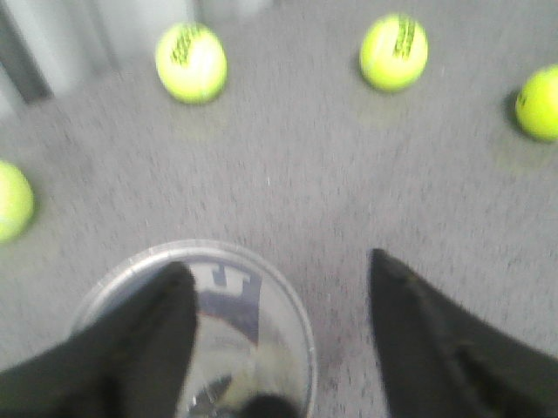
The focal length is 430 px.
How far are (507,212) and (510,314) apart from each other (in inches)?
3.79

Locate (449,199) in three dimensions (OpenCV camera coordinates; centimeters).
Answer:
(15.8, 0.9, 40.0)

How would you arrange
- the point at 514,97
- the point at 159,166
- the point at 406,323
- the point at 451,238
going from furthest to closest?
the point at 514,97, the point at 159,166, the point at 451,238, the point at 406,323

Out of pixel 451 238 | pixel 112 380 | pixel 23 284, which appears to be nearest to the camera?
pixel 112 380

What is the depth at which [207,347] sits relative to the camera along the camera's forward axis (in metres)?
0.322

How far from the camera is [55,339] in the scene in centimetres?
32.1

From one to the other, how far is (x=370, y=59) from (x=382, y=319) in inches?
14.66

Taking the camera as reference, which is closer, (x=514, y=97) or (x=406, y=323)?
(x=406, y=323)

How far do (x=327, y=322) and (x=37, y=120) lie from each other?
1.115 ft

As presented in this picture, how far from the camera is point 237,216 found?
0.382 metres

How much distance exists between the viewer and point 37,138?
1.364ft

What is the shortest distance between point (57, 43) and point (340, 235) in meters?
0.318

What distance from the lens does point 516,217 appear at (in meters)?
0.393

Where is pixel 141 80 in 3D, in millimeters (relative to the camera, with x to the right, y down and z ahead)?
(-147, -116, 458)

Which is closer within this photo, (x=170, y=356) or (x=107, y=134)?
(x=170, y=356)

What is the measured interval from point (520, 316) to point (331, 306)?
0.152m

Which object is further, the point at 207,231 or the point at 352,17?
the point at 352,17

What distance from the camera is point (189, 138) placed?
425 mm

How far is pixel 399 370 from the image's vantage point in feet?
0.317

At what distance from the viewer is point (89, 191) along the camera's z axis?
0.389 meters

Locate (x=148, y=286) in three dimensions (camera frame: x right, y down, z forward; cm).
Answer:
(-3.1, 2.3, 10.3)

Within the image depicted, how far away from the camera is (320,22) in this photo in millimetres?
523

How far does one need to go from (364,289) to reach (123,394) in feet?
0.963
